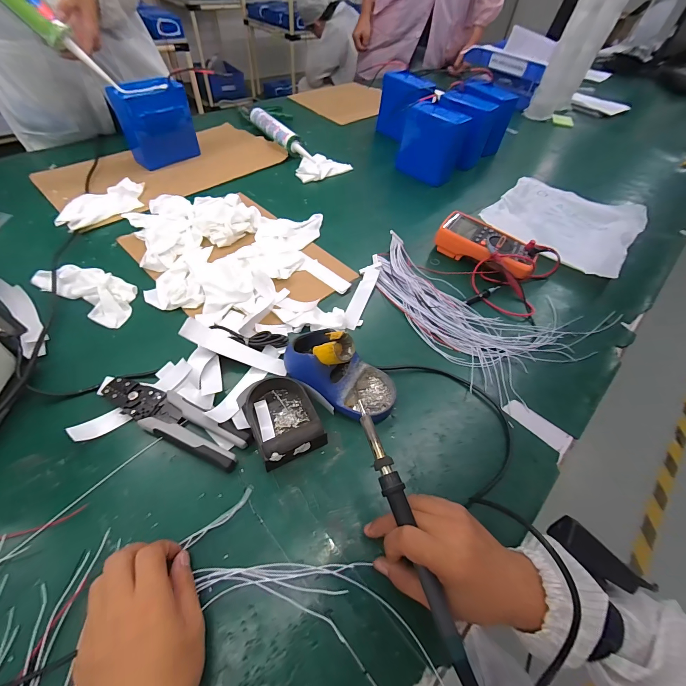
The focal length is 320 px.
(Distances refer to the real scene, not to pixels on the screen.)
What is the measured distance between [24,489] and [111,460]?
0.079m

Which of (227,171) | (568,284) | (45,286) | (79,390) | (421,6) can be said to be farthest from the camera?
(421,6)

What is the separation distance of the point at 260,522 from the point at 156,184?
733 millimetres

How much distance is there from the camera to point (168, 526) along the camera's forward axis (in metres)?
0.322

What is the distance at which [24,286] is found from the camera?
1.603 ft

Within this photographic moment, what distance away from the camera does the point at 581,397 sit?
460 millimetres

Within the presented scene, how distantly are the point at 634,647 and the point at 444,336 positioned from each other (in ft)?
1.187

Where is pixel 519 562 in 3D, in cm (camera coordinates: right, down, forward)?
(16.0, 19.9, 29.2)

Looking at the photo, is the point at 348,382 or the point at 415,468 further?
the point at 348,382

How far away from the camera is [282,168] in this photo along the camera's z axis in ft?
2.590

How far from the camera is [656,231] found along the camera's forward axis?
2.227 feet

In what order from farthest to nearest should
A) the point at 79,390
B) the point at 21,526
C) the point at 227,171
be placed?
1. the point at 227,171
2. the point at 79,390
3. the point at 21,526

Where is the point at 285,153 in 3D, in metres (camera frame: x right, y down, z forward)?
(-0.143, -0.476, 0.808)

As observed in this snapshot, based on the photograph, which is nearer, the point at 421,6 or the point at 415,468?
the point at 415,468

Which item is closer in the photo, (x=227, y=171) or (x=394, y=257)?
(x=394, y=257)

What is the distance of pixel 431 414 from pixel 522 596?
199 millimetres

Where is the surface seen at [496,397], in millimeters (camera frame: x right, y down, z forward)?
(213, 75, 445)

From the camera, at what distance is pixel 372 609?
29.5cm

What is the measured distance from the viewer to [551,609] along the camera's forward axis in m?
0.265

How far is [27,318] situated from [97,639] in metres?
0.440

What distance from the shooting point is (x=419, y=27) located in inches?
49.28

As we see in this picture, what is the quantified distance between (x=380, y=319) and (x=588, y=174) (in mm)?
1402

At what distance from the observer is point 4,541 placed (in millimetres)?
304
